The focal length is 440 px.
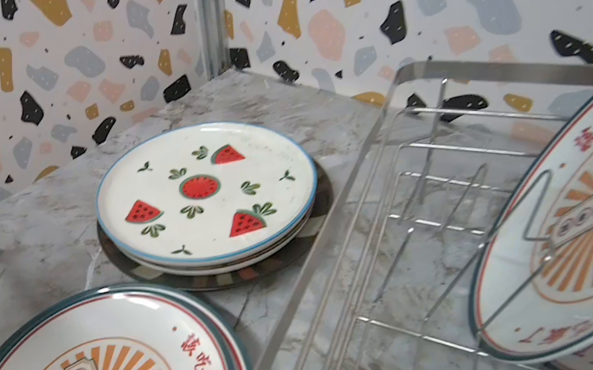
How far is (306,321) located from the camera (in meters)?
0.335

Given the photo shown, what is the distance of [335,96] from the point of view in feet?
2.191

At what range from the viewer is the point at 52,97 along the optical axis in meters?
0.557

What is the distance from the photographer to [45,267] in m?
0.374

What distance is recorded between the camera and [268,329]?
327mm

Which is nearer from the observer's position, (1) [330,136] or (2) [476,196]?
(2) [476,196]

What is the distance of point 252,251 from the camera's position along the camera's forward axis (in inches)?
13.24

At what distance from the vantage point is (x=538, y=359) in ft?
0.767

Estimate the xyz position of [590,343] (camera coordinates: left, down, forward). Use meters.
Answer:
(-0.118, 0.065, 0.216)

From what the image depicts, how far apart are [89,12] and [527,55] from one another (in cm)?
50.8

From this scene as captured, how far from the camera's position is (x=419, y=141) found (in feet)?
1.743

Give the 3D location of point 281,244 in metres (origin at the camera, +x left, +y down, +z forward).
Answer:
(0.014, 0.046, 0.358)

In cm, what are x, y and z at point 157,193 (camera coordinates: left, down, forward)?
(13.6, 0.7, 41.1)

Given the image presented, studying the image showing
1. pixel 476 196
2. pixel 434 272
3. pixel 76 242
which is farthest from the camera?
pixel 476 196

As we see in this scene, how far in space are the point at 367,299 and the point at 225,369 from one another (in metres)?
0.133

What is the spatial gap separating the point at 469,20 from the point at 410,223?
235 millimetres

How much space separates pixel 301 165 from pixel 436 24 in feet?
0.783

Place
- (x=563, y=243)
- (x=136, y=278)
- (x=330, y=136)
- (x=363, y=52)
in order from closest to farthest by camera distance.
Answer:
(x=563, y=243) → (x=136, y=278) → (x=330, y=136) → (x=363, y=52)

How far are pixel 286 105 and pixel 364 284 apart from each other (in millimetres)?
314

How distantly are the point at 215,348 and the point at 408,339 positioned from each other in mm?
137

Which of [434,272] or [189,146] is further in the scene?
[189,146]

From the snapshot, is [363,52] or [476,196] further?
[363,52]

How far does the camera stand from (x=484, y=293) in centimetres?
33.2
